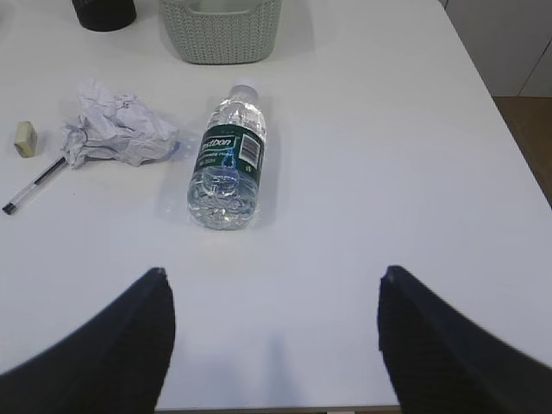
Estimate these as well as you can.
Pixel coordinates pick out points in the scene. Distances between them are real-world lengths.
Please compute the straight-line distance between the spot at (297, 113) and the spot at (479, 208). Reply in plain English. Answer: distance from the spot at (297, 113) to the spot at (479, 208) is roughly 0.221m
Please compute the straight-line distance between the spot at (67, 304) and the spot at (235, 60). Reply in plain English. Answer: distance from the spot at (67, 304) to the spot at (235, 60) is roughly 0.358m
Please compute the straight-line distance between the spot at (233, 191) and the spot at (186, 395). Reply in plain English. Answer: distance from the spot at (233, 191) to the spot at (186, 395) is roughly 0.158m
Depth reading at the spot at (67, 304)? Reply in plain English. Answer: From the lens, the spot at (67, 304) is about 0.346m away.
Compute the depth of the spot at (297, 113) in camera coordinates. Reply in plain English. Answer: In this image, the depth of the spot at (297, 113) is roughly 0.501m.
